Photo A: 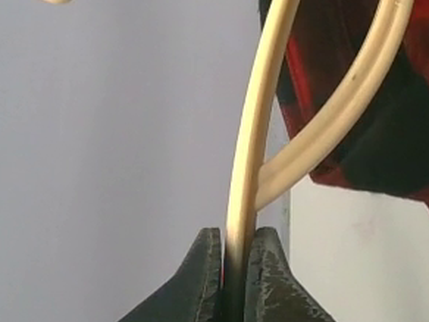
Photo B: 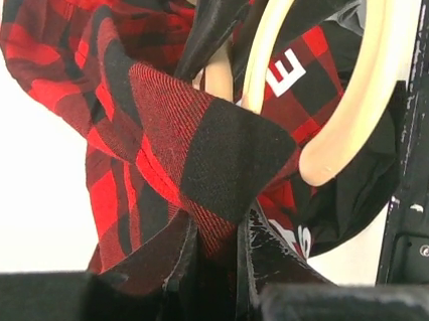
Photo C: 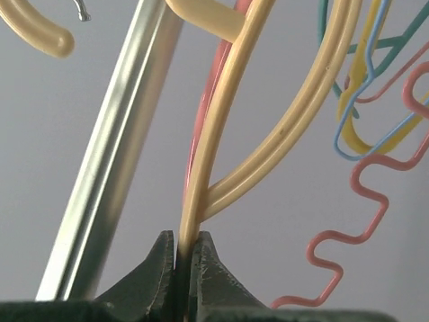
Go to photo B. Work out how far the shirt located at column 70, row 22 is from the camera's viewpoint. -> 31.8 cm
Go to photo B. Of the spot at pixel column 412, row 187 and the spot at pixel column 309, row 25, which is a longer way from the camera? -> the spot at pixel column 412, row 187
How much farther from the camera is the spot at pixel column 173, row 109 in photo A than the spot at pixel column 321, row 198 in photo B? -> 20.4 cm
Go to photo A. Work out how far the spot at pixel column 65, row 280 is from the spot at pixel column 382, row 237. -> 29.1 cm
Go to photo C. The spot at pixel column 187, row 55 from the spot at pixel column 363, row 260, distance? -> 36.0 cm
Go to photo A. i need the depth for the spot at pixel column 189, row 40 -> 64.3 cm
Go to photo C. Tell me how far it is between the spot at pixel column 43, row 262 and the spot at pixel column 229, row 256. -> 21.8 cm
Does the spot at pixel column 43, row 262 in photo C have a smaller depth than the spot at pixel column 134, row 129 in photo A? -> yes
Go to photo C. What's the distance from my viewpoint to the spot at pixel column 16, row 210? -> 39.9 cm
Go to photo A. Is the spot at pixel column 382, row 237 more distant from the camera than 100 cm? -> no
